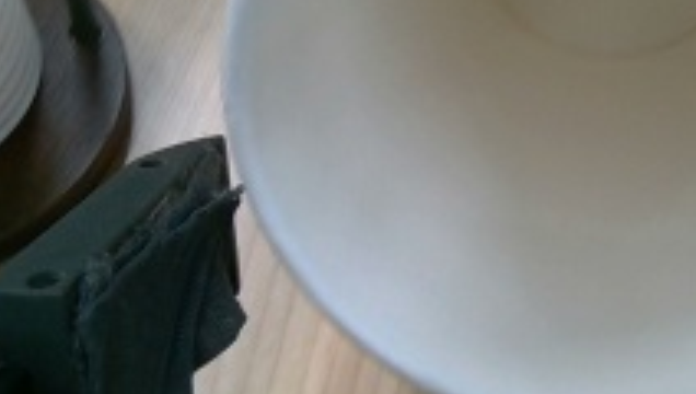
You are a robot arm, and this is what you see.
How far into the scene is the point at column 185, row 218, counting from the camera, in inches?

3.3

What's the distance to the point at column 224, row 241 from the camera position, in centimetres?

8.9

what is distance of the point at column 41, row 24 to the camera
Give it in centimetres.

21.7

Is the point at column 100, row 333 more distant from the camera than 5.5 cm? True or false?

True

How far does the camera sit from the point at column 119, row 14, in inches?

9.2

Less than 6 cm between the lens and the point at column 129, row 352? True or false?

False

